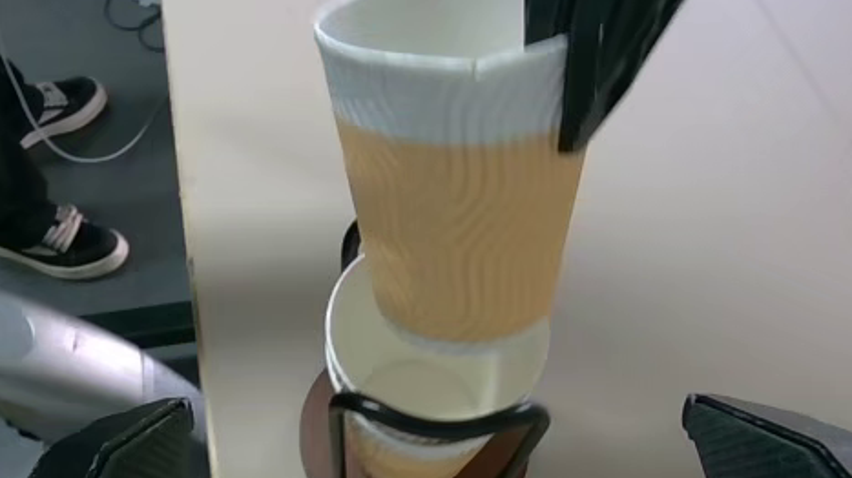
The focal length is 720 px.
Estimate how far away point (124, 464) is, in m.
0.08
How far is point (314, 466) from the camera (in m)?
0.33
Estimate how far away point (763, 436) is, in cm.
8.4
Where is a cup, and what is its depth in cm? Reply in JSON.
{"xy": [447, 108], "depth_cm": 15.4}
